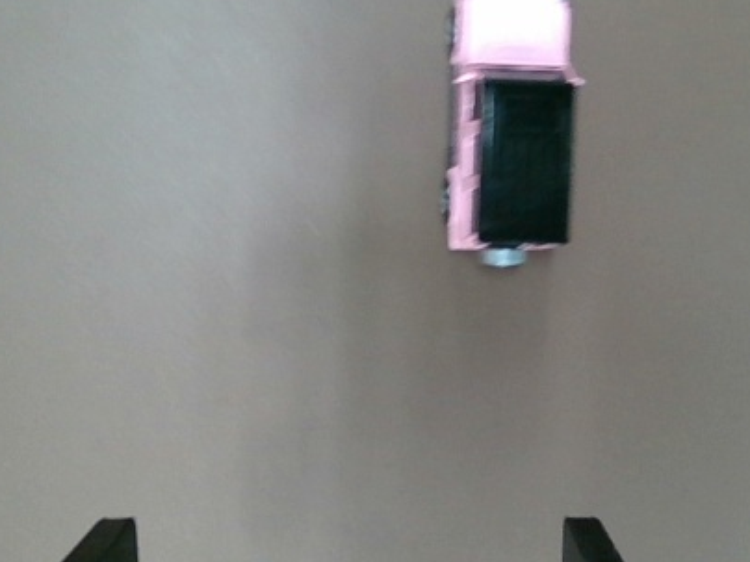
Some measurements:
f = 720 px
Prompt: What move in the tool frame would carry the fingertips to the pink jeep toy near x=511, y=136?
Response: right 5.8 cm / up 10.1 cm / forward 15.0 cm

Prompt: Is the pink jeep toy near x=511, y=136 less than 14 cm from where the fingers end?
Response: nope

